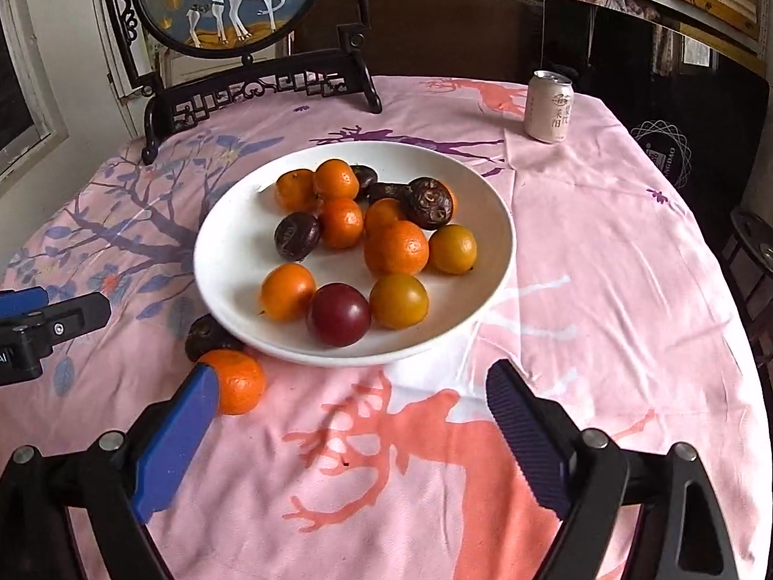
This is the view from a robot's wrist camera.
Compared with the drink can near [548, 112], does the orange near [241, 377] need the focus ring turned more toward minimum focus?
yes
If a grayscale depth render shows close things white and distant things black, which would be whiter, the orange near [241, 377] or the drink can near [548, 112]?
the orange
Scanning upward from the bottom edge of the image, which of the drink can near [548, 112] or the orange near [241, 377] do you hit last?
the drink can
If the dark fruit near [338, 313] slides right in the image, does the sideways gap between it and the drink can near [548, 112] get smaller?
yes
